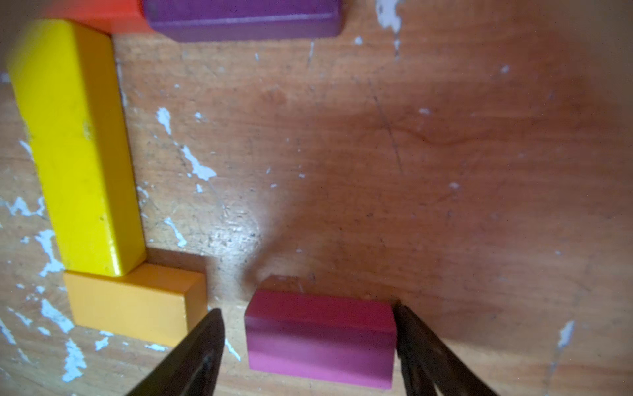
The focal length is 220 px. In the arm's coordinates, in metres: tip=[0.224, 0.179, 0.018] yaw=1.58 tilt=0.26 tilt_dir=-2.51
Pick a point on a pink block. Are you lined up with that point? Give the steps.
Pink block: pixel (318, 336)
Where the gripper would land: (311, 320)
Error right in the image: about 0.004 m
Error up in the image: about 0.001 m
Image right, in the arm's axes = (cos(yaw), sin(yaw)) = (cos(1.58), sin(1.58)) = (-0.009, 1.000)
Image up, in the arm's axes = (-sin(yaw), cos(yaw)) = (-1.000, -0.009)
Move = error right * image right + error up * image up = 0.004 * (-0.009, 1.000) + 0.001 * (-1.000, -0.009) = (-0.001, 0.004) m
Target = tip + move = (0.224, 0.179) + (-0.001, 0.004) = (0.223, 0.183) m
Distance to move = sqrt((-0.001)^2 + 0.004^2) = 0.004 m
Lined up (within 0.02 m)? 0.004 < 0.02, so yes
